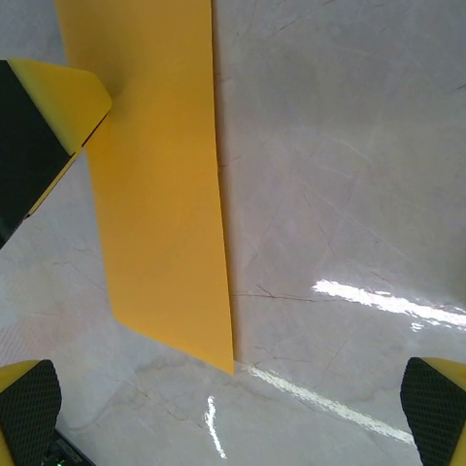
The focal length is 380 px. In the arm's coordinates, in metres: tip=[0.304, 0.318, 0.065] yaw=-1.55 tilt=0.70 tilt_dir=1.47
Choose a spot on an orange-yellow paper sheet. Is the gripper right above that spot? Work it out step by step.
Orange-yellow paper sheet: pixel (147, 48)
Spot straight below the gripper: (330, 290)
Gap right in the picture ≈ -0.082 m
Gap up in the picture ≈ 0.080 m
Picture right, in the arm's axes = (cos(yaw), sin(yaw)) = (cos(-1.55), sin(-1.55)) = (0.021, -1.000)
Picture up, in the arm's axes = (-sin(yaw), cos(yaw)) = (1.000, 0.021)
Move = gap right × picture right + gap up × picture up = -0.082 × (0.021, -1.000) + 0.080 × (1.000, 0.021) = (0.078, 0.084) m
Target = tip + move = (0.304, 0.318) + (0.078, 0.084) = (0.382, 0.402) m
Length of the move = √(0.078² + 0.084²) = 0.115 m
Lined up (within 0.02 m)? 0.115 ≥ 0.02, so no
